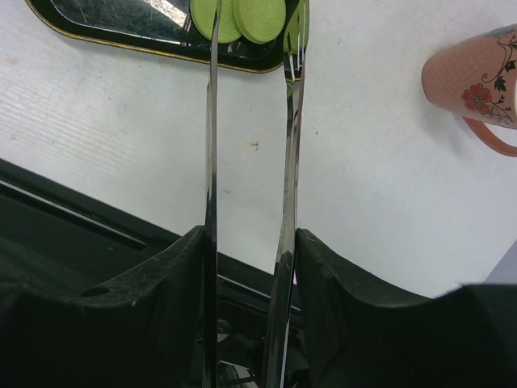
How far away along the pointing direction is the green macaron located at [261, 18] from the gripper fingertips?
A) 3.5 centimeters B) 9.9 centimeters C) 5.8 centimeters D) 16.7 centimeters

D

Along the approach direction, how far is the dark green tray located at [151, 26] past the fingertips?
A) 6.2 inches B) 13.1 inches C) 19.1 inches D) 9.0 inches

A

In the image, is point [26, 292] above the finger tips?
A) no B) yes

A

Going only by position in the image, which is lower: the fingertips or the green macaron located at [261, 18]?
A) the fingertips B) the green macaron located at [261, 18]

A

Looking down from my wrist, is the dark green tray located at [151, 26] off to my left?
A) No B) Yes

B

